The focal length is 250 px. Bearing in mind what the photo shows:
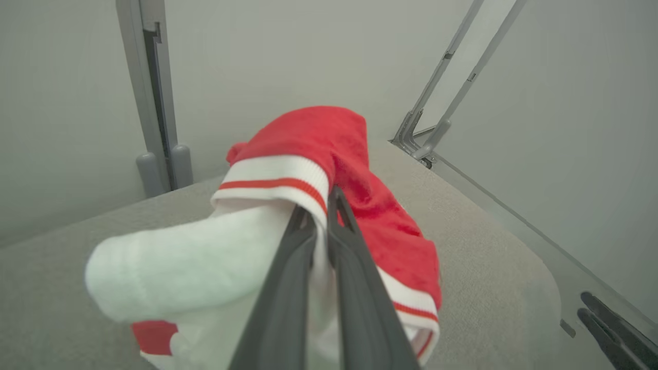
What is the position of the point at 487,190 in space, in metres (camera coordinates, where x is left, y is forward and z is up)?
(-0.555, 0.873, -0.041)

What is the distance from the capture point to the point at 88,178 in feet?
1.581

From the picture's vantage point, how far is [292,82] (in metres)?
0.634

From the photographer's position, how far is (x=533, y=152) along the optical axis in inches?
29.66

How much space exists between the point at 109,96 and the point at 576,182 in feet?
3.685

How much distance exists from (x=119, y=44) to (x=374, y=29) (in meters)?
0.568

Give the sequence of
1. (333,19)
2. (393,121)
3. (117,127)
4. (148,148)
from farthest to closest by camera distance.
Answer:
1. (393,121)
2. (333,19)
3. (148,148)
4. (117,127)

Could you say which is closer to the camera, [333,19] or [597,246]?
[333,19]

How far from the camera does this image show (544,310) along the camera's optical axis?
0.363 metres

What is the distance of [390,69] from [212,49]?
55.7 cm

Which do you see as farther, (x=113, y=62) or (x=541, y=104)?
(x=541, y=104)

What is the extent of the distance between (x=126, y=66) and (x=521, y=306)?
2.348ft

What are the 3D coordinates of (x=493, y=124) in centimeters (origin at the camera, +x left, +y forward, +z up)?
(-53.8, 81.1, 17.7)

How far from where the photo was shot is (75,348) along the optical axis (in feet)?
0.654

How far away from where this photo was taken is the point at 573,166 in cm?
69.0

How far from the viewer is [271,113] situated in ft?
2.146

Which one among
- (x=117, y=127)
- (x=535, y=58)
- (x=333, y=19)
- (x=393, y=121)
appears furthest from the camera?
(x=393, y=121)

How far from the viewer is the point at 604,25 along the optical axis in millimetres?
572

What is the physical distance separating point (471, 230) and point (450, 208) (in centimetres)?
5.0

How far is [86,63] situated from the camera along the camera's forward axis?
1.215 ft

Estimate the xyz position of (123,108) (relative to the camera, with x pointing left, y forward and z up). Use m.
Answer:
(0.365, 0.444, 0.127)

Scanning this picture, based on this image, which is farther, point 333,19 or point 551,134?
point 551,134

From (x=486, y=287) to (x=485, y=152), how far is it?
0.629 metres
